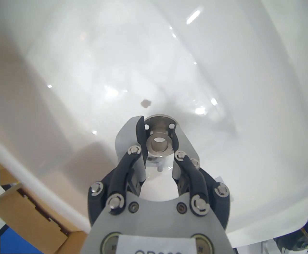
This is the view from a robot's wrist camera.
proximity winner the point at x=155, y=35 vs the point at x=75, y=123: the point at x=155, y=35
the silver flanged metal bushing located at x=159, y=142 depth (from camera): 13.1cm
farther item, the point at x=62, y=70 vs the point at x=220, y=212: the point at x=62, y=70
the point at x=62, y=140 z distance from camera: 18.6cm
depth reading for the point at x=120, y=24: 12.2cm
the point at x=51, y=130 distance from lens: 18.1cm
